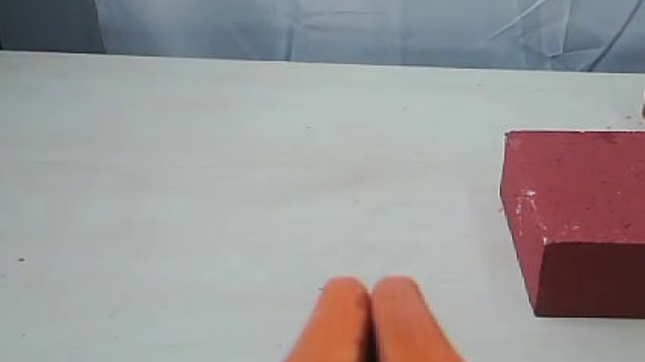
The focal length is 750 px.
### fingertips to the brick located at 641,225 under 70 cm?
yes

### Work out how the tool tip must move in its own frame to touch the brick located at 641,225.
14.5 cm to the right, 11.1 cm down, 25.4 cm forward

